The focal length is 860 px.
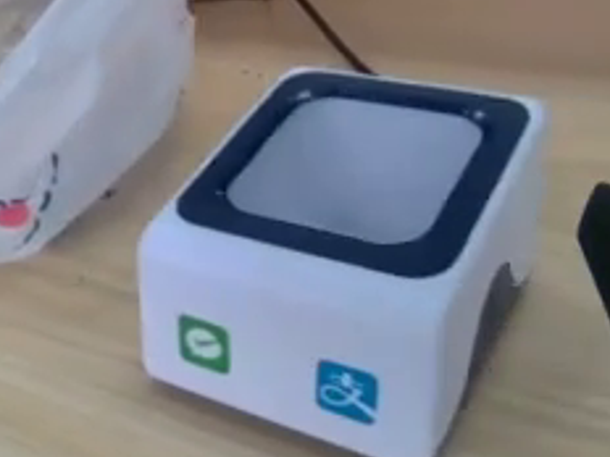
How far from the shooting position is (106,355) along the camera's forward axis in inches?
11.81

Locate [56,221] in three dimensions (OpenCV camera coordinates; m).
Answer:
(-0.100, -0.002, 0.335)

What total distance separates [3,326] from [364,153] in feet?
0.49

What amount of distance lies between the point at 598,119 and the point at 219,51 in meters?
0.22

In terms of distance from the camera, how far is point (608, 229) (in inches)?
4.56

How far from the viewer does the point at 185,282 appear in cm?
25.9

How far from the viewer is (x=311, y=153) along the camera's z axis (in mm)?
287

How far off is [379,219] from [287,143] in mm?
52

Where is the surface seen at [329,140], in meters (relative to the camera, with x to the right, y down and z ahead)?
(0.008, -0.029, 0.291)

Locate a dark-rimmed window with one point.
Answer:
[356, 174]

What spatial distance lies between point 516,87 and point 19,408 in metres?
0.31

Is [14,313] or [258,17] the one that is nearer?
[14,313]

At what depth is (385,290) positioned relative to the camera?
0.23m

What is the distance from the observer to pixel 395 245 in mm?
245

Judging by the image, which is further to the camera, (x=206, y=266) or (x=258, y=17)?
(x=258, y=17)

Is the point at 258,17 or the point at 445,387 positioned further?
the point at 258,17

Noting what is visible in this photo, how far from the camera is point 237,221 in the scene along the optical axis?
259 mm

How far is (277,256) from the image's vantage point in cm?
24.6
